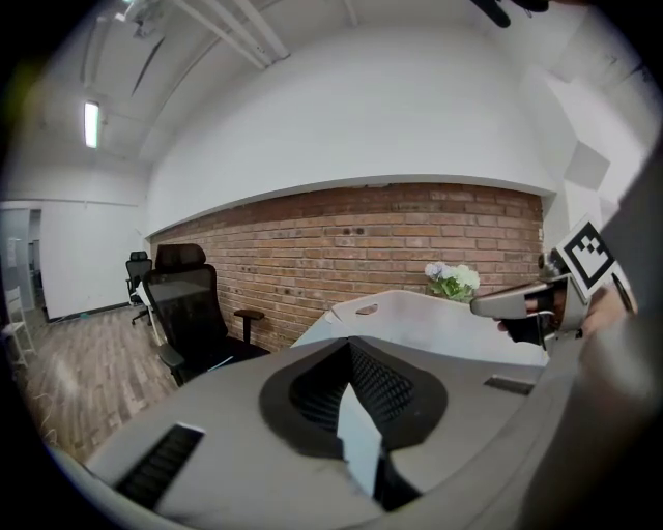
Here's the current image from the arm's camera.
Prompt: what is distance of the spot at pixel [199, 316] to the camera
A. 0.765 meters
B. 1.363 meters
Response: A

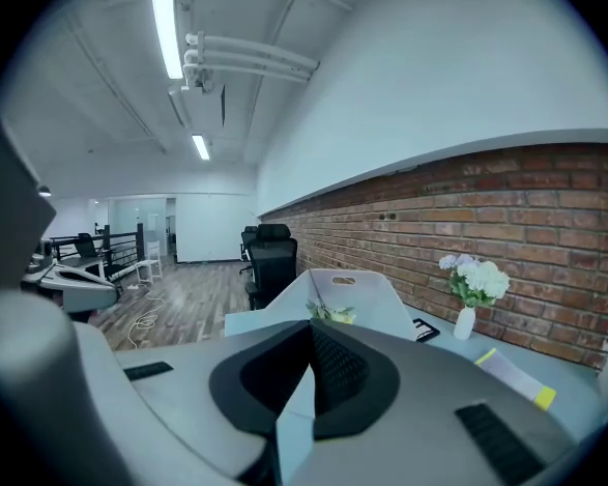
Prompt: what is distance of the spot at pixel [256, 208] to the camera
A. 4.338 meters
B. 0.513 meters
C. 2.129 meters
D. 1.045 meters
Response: A

